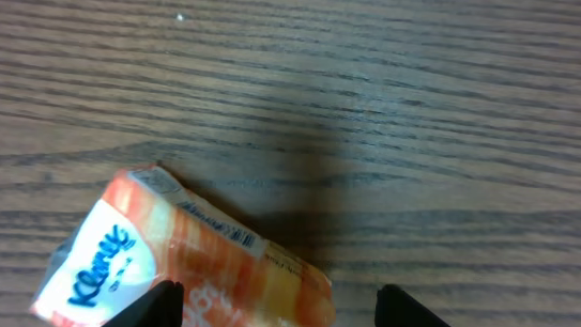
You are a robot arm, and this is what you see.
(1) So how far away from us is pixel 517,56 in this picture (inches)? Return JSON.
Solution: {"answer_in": 4.6}
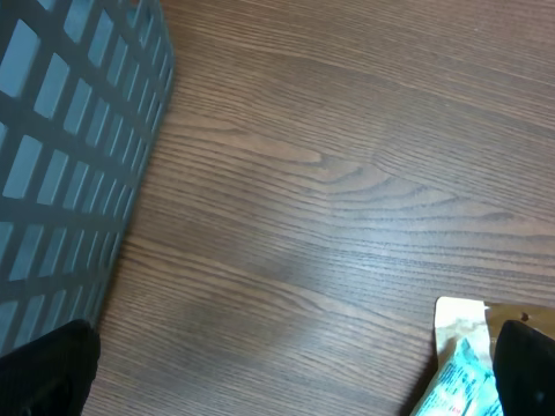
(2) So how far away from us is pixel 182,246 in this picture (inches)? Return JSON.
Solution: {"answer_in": 13.4}
